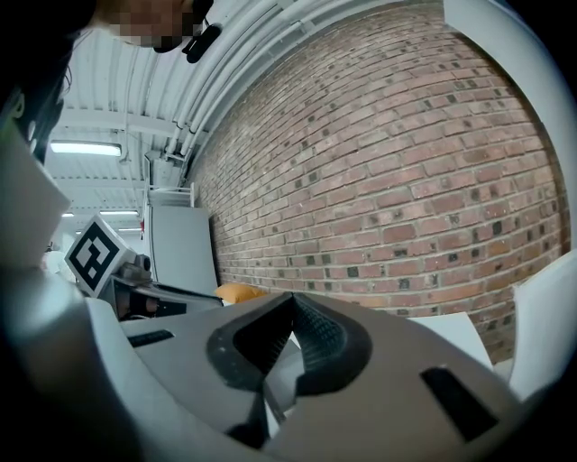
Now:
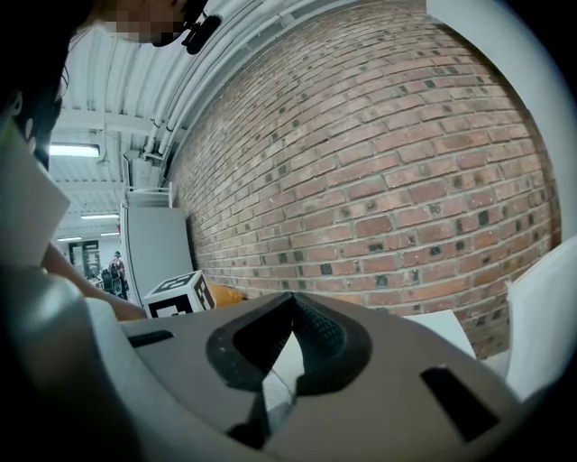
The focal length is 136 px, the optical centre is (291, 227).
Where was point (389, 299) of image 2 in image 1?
[410, 301]
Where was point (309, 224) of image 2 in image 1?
[338, 229]
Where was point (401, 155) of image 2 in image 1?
[426, 168]
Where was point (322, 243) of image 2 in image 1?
[350, 247]
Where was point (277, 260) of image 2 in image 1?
[304, 262]
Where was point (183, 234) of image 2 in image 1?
[205, 233]
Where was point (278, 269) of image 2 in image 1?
[304, 270]
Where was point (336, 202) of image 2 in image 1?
[365, 210]
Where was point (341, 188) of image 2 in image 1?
[370, 196]
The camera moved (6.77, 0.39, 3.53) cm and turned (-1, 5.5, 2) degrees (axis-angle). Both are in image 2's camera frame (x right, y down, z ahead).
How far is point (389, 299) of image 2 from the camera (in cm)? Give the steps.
In image 1: (410, 301)
Lens distortion: too large to triangulate
Depth ≈ 35.0 cm
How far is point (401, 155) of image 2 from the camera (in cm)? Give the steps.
In image 1: (426, 168)
Lens distortion: too large to triangulate
Depth ≈ 30.9 cm
